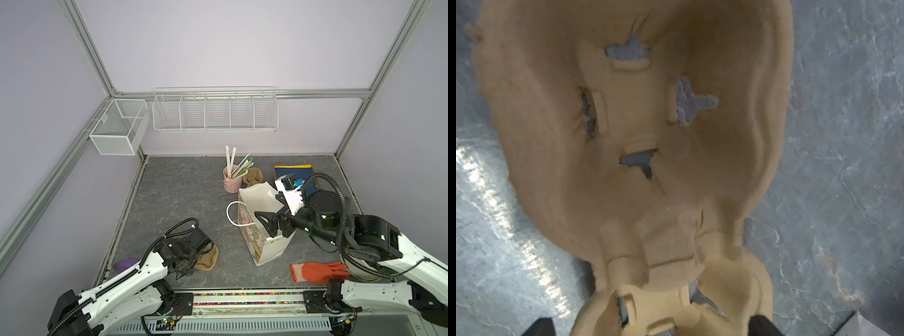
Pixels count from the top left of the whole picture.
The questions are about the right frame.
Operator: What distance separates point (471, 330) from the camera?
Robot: about 11.9 cm
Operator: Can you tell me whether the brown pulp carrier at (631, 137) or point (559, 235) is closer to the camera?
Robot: point (559, 235)
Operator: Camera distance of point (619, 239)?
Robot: about 10.3 cm
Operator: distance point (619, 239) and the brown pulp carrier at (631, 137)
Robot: about 5.1 cm
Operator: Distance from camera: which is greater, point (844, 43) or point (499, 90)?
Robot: point (844, 43)
